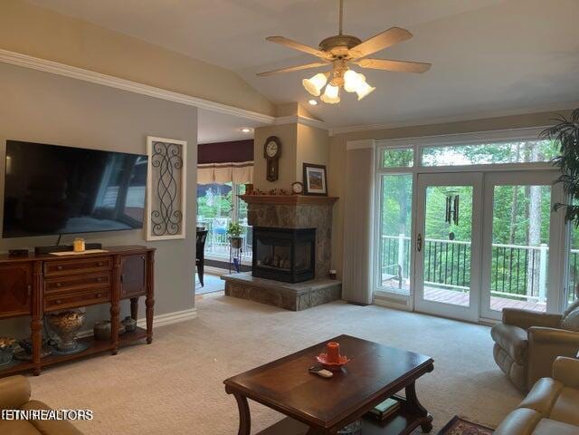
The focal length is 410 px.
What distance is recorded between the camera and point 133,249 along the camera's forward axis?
3949 millimetres

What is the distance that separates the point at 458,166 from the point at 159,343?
4.12 meters

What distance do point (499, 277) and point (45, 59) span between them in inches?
214

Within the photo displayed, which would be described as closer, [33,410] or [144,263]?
[33,410]

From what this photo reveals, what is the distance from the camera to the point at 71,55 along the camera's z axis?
3994mm

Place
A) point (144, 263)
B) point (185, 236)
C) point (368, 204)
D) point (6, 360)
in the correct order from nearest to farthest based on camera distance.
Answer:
point (6, 360) → point (144, 263) → point (185, 236) → point (368, 204)

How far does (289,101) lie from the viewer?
6.05m

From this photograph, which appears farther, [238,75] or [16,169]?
[238,75]

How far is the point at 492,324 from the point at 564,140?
2309 mm

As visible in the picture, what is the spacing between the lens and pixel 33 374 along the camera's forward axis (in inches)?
132

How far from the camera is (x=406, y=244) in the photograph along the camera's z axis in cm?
583

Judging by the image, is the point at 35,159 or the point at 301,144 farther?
the point at 301,144

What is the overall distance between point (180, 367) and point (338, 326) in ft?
6.56

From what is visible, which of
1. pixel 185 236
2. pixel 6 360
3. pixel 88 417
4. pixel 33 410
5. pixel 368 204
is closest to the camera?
pixel 33 410

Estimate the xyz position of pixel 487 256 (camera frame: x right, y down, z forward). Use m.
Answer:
(2.44, 0.49, 5.09)

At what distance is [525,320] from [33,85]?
4838mm

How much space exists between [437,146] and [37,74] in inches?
182

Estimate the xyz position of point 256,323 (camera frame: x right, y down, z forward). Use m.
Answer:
(-0.39, 1.26, 4.89)

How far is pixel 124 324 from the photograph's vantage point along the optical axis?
4.12 m

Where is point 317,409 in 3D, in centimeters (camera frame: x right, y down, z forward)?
(14, 92, 197)

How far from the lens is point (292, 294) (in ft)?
18.1

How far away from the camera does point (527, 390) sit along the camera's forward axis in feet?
10.3

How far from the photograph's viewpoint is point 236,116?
5680 mm
